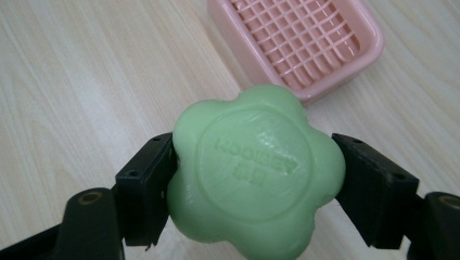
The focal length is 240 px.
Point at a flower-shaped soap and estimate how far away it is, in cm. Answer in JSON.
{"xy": [260, 172], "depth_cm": 7.1}
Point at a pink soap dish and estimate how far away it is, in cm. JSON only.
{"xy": [304, 42], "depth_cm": 17.5}
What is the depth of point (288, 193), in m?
0.070
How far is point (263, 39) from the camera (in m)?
0.175
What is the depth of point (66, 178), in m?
0.177
